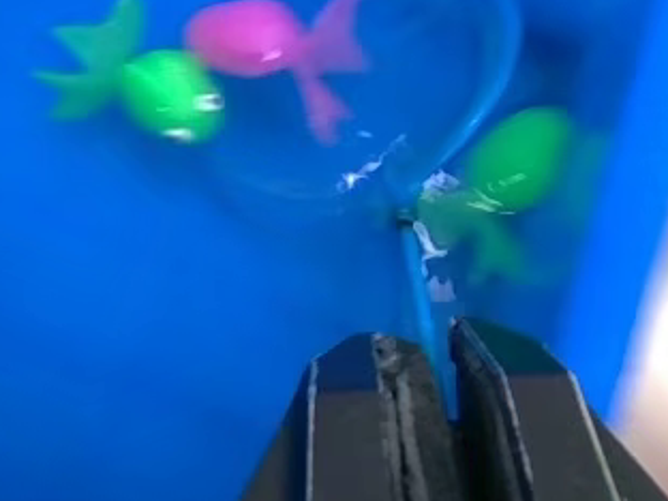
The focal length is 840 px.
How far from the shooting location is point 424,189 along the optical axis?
6.44 inches

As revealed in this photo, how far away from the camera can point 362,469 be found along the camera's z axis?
0.064 metres

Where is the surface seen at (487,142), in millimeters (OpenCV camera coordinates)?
(30, -21, 163)

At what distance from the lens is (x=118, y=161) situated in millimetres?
178

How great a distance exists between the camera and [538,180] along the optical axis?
0.157m

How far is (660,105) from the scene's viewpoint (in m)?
0.115

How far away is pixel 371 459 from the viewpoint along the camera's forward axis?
0.065 meters

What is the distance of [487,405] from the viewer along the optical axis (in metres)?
0.071

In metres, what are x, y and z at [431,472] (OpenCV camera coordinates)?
(0.008, 0.018, 0.067)

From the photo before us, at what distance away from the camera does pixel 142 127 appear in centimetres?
17.8

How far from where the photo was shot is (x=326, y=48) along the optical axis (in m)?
0.180

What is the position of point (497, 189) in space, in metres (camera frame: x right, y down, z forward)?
(0.031, -0.011, 0.159)
